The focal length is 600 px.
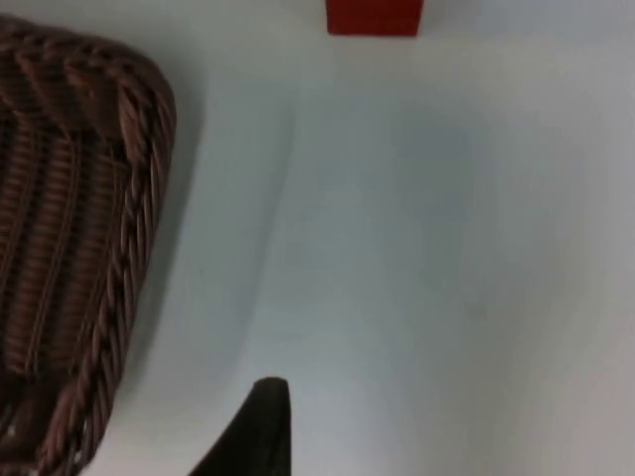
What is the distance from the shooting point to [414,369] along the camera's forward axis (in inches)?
11.92

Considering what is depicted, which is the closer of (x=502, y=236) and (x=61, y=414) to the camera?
(x=61, y=414)

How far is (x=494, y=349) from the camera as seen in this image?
30.2cm

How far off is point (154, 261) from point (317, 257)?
3.38 inches

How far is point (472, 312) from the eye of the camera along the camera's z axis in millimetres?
305

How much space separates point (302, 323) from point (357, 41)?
0.15 metres

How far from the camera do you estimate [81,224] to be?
0.31 m

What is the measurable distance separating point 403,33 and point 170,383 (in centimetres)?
21.8

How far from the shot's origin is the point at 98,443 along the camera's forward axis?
259mm

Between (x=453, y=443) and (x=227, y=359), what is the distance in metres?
0.12

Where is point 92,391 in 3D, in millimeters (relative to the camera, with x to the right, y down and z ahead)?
(-93, 57, 253)

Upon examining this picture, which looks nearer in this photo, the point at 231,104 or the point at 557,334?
the point at 557,334

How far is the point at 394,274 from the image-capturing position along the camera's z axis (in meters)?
0.31

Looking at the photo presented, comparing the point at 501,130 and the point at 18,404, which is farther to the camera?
the point at 501,130

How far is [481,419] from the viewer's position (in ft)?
0.97

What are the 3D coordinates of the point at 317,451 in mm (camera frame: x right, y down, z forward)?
(1, 98, 300)

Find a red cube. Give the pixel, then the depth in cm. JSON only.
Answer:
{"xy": [374, 17], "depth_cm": 29.8}

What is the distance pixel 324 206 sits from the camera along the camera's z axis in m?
0.32
